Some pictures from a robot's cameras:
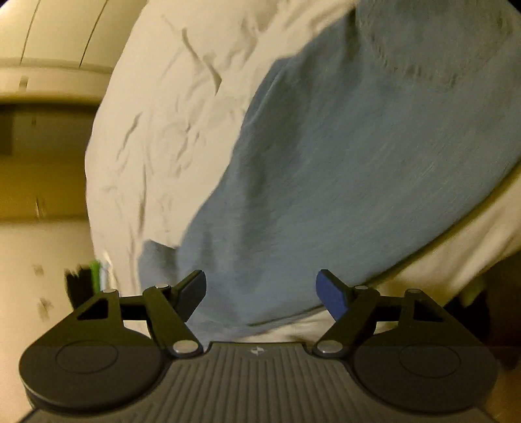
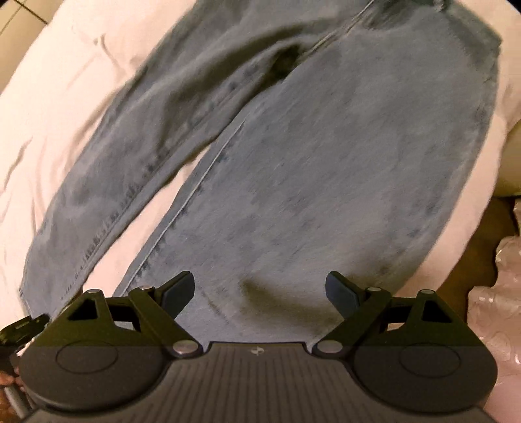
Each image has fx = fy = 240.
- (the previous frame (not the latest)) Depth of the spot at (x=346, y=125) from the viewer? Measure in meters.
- That's 0.212 meters.
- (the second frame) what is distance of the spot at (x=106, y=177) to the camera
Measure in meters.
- I'd estimate 0.270 meters.
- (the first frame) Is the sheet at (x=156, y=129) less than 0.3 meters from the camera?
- no
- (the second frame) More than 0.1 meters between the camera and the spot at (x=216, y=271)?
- yes
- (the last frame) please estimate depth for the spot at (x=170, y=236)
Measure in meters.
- The spot at (x=170, y=236) sits about 0.246 meters away.
